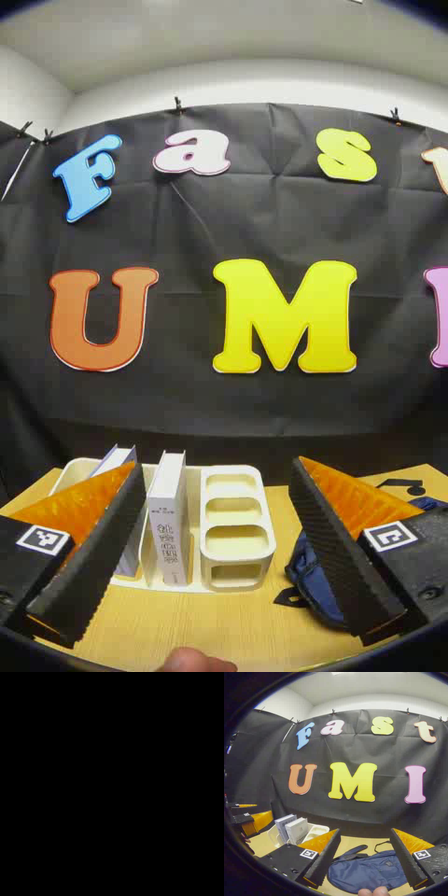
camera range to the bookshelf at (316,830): 52.3 cm.
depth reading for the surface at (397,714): 60.9 cm.
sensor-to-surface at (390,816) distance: 60.5 cm.
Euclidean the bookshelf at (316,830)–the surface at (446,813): 96.9 cm.
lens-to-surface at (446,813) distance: 37.2 cm.
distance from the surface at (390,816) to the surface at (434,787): 43.3 cm.
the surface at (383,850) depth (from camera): 47.1 cm.
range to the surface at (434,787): 45.8 cm.
